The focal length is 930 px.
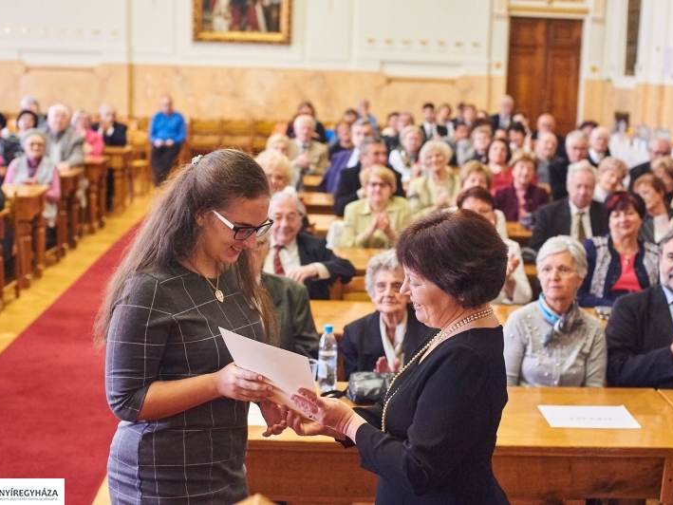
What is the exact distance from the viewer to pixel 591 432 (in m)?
3.50

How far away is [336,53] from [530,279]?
12.4 metres

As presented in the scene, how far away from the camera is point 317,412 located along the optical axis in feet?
7.92

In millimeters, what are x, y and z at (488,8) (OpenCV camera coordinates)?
(2947, -4743, 17977)

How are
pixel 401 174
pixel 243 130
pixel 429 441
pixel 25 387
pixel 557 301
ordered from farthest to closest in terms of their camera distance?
pixel 243 130 → pixel 401 174 → pixel 25 387 → pixel 557 301 → pixel 429 441

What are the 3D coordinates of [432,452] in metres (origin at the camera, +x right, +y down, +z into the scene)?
(0.22, 0.46, 2.14)

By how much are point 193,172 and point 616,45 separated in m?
16.9

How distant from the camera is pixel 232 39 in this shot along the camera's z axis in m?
18.0

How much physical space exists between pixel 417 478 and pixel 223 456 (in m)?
0.55

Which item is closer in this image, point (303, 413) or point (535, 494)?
point (303, 413)

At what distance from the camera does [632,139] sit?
44.9 ft

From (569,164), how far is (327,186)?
8.79 feet

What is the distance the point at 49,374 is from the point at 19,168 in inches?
154

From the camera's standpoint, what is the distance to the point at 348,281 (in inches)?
228

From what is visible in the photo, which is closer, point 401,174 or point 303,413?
point 303,413

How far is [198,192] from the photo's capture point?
2.37 m

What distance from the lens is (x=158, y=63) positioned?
1807 centimetres

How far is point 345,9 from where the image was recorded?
17937mm

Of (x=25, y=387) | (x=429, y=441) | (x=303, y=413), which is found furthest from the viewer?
(x=25, y=387)

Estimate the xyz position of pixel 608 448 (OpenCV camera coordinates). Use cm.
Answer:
(99, 71, 336)

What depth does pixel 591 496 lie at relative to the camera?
349cm

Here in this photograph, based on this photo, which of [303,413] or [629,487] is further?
[629,487]

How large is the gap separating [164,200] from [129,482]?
73cm
